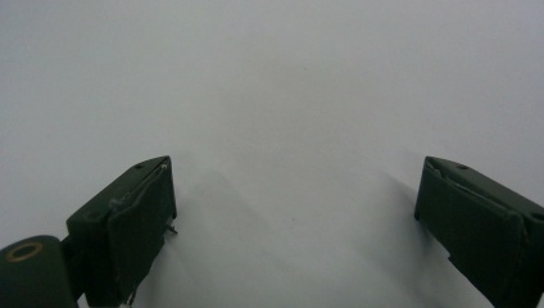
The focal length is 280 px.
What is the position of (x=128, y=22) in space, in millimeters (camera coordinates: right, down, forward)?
(-77, -71, 150)

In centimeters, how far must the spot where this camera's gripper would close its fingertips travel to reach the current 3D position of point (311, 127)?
2.0

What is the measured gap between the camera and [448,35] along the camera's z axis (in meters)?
0.144

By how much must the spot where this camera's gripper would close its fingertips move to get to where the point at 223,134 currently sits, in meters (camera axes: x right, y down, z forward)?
(-0.029, -0.015, 0.005)

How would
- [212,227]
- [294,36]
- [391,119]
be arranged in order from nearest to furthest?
[212,227]
[391,119]
[294,36]

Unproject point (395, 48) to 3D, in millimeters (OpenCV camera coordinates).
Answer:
(63, -53, 140)

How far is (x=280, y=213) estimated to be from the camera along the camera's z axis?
0.101m

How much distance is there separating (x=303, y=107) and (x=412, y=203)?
0.058 m

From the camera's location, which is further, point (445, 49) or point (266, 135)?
point (445, 49)

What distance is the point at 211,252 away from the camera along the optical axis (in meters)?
0.095

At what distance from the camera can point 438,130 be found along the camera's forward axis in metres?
0.117

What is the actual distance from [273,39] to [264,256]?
0.346ft

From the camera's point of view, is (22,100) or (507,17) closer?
(22,100)

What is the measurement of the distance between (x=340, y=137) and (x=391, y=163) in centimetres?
2.2

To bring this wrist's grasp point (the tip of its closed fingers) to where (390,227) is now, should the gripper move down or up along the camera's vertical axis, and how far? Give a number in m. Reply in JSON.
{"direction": "down", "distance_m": 0.020}

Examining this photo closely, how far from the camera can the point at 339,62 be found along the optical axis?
0.135 meters

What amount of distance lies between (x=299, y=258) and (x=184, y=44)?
0.383 feet

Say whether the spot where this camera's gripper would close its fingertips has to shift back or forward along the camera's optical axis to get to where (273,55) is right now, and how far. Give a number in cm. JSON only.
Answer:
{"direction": "forward", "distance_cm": 2.5}

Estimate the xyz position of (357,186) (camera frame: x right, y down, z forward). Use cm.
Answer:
(3.2, 1.3, 10.6)

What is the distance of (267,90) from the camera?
0.127m

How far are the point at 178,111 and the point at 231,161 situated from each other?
0.035m

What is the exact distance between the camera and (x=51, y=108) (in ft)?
0.408

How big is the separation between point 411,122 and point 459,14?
3.28 inches

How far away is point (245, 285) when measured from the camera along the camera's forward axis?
0.090 meters

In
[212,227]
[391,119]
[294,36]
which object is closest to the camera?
[212,227]

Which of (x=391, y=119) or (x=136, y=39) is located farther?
(x=136, y=39)

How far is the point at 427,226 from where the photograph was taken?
0.084 meters
